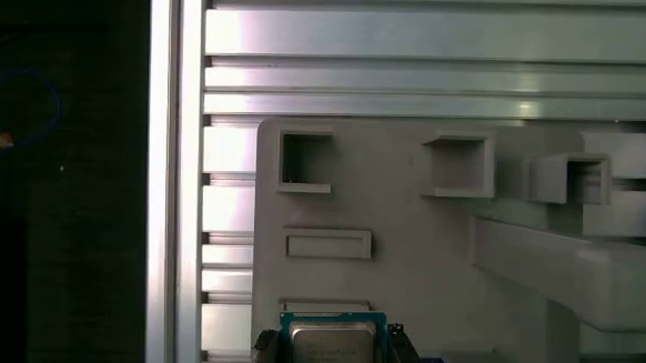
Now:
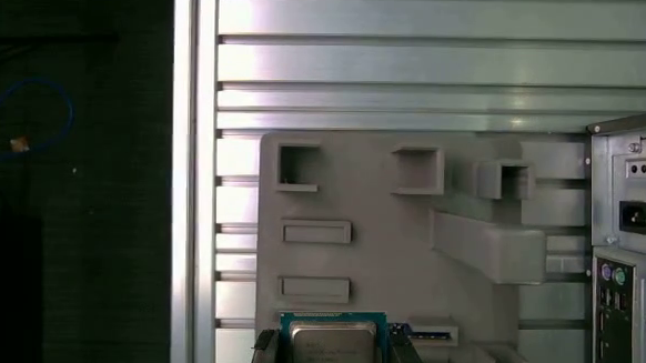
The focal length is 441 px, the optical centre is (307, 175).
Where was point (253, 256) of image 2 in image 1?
[248, 274]
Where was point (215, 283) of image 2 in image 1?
[201, 306]
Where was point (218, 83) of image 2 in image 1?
[205, 58]
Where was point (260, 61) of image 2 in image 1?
[257, 31]
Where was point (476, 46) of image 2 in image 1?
[526, 13]
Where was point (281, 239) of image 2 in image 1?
[283, 252]
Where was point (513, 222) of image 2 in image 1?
[573, 232]
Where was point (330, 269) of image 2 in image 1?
[344, 290]
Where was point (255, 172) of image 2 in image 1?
[252, 168]
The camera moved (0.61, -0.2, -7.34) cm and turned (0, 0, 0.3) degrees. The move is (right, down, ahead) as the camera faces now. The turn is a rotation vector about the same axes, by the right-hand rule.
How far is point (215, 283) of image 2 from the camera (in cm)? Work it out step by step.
Same point in image 1: (201, 306)
Lens distortion: small
Corrected for the turn = (201, 306) rotated by (0, 0, -0.3) degrees = (202, 307)
Parallax in y = 307 - 283 = 24 px
Pixels from centre = 307 - 175 = 132 px
Depth = (focal length * move down - pixels from centre * move ahead) / parallax = (441 * (-0.2) - 132 * (-7.34)) / 24 = (-88.2 - (-968.88)) / 24 = 880.68 / 24 = 36.7 cm
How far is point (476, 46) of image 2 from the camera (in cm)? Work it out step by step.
Same point in image 1: (526, 13)
Lens distortion: small
Corrected for the turn = (526, 13) rotated by (0, 0, -0.3) degrees = (525, 12)
Parallax in x = 525 - 476 = 49 px
Pixels from centre = 525 - 307 = 218 px
Depth = (focal length * move right - pixels from centre * move ahead) / parallax = (441 * 0.61 - 218 * (-7.34)) / 49 = (269.01 - (-1600.12)) / 49 = 1869.13 / 49 = 38.1 cm
